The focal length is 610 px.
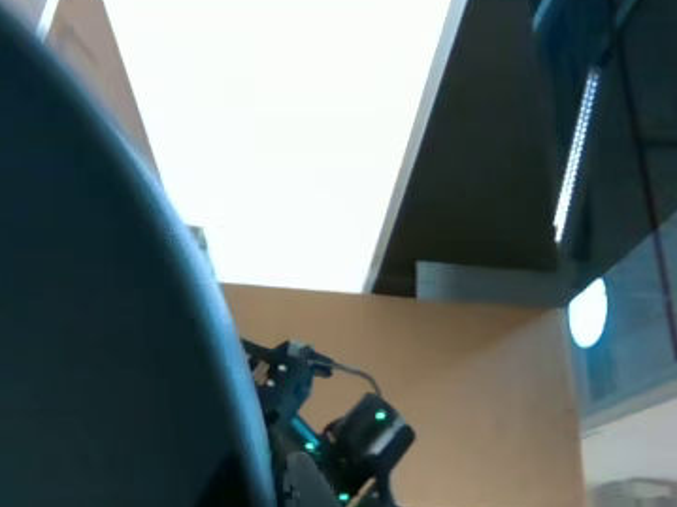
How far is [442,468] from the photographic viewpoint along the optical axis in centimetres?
116.1

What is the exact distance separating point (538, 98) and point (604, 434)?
148.8 cm

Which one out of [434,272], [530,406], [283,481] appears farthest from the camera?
[434,272]

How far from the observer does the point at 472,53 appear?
2080mm

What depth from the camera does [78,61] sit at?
56.3cm

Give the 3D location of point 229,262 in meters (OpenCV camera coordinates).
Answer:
(-0.223, 0.019, 1.219)

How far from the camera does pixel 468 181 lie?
6.057 ft

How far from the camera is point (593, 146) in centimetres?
199.7

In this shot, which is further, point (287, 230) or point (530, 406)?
point (530, 406)

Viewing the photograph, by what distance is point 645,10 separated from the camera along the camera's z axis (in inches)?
70.84

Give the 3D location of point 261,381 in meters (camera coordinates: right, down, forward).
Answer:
(-0.074, 0.121, 0.570)

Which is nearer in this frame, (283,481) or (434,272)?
(283,481)

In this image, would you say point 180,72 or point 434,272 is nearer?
point 180,72

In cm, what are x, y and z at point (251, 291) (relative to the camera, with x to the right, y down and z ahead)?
(-19.0, 8.1, 130.5)

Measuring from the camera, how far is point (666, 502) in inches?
95.08

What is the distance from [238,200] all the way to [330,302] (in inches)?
15.37

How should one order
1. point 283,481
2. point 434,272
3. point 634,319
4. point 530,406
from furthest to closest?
point 634,319, point 434,272, point 530,406, point 283,481

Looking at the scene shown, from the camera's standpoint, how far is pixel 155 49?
69.0cm

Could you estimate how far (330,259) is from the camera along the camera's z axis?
119.1 centimetres

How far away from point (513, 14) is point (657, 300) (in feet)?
3.70

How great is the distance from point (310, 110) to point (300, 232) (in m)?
0.34

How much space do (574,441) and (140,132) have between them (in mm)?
966

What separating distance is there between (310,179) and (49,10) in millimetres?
664
